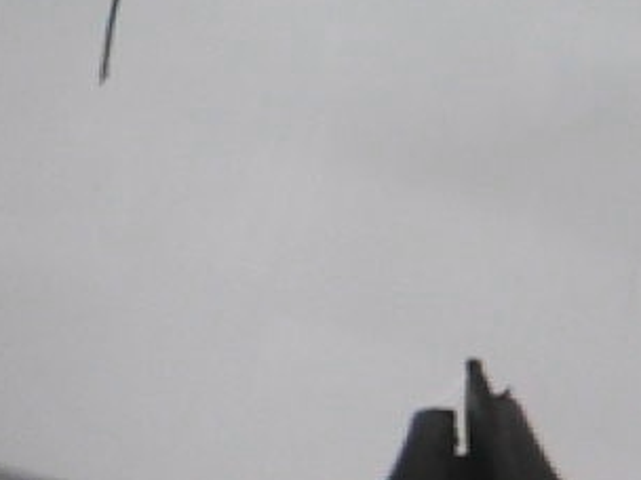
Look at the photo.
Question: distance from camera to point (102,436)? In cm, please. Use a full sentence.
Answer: The depth of point (102,436) is 48.7 cm.

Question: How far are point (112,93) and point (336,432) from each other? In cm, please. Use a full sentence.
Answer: A string stretched from point (112,93) to point (336,432) would measure 16.8 cm.

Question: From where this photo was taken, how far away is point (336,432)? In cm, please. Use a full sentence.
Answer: The distance between the lens and point (336,432) is 45.1 cm.

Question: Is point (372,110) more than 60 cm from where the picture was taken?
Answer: nope

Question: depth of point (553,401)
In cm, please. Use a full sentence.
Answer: The camera is separated from point (553,401) by 41.5 cm.

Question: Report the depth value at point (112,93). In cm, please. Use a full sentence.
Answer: The distance between the camera and point (112,93) comes out to 42.7 cm.

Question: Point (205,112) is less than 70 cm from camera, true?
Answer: yep

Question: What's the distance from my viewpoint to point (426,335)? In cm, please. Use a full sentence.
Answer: Point (426,335) sits 42.2 cm from the camera.

